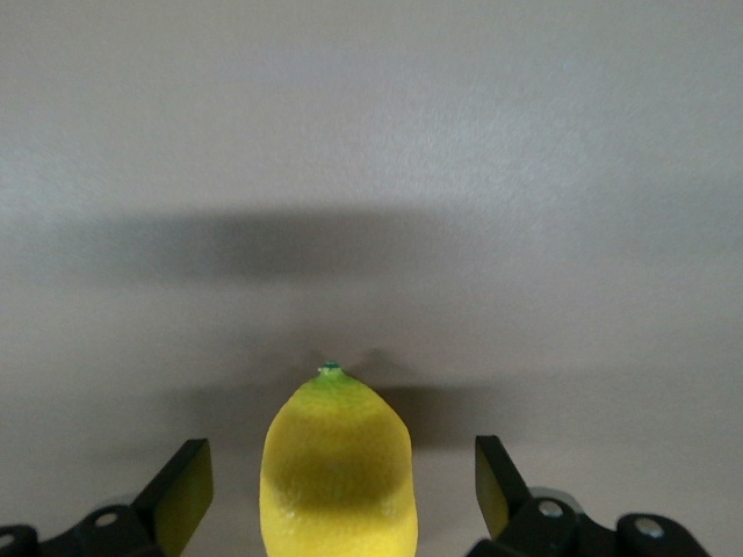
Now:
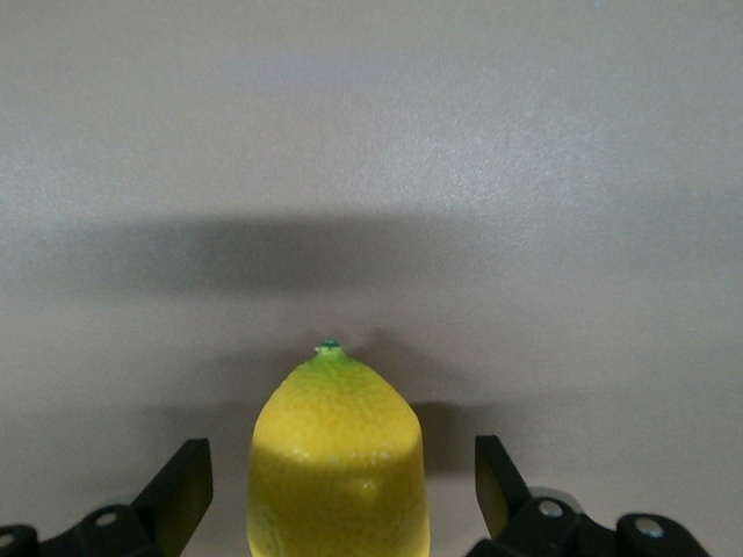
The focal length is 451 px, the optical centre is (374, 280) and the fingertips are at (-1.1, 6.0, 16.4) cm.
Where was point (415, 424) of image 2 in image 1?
[405, 435]
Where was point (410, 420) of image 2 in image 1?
[401, 432]
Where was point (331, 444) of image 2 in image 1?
[332, 453]
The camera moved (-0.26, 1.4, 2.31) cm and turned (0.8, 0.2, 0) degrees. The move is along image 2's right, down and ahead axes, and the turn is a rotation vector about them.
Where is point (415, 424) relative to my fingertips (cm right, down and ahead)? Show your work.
Same point in image 1: (405, 435)
Lens distortion: small
Without the rotation = (405, 435) rotated by (-0.8, -0.2, 0) degrees = (404, 442)
Parallax in y = 442 - 424 = 18 px
Pixels from centre = 442 - 280 = 162 px
Depth = (focal length * move down - pixels from centre * move ahead) / parallax = (451 * 1.4 - 162 * 2.31) / 18 = (631.4 - 374.22) / 18 = 257.18 / 18 = 14.3 cm
Right of the camera = (x - centre x) * depth / focal length = (415 - 374) * 14.3 / 451 = 1.3 cm
Down from the camera = (y - centre y) * depth / focal length = (424 - 280) * 14.3 / 451 = 4.6 cm
Offset = (right, down, depth) - fingertips = (1.3, 4.6, 14.3) - (-1.1, 6.0, 16.4) = (2.4, -1.4, -2.1) cm
Between the fingers? maybe
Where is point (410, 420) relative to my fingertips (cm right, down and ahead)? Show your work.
Same point in image 1: (401, 432)
Lens distortion: small
Without the rotation = (401, 432) rotated by (-0.8, -0.2, 0) degrees = (400, 439)
Parallax in y = 439 - 420 = 19 px
Pixels from centre = 439 - 280 = 159 px
Depth = (focal length * move down - pixels from centre * move ahead) / parallax = (451 * 1.4 - 159 * 2.31) / 19 = (631.4 - 367.29) / 19 = 264.11 / 19 = 13.9 cm
Right of the camera = (x - centre x) * depth / focal length = (410 - 374) * 13.9 / 451 = 1.1 cm
Down from the camera = (y - centre y) * depth / focal length = (420 - 280) * 13.9 / 451 = 4.3 cm
Offset = (right, down, depth) - fingertips = (1.1, 4.3, 13.9) - (-1.1, 6.0, 16.4) = (2.2, -1.7, -2.5) cm
Between the fingers? no
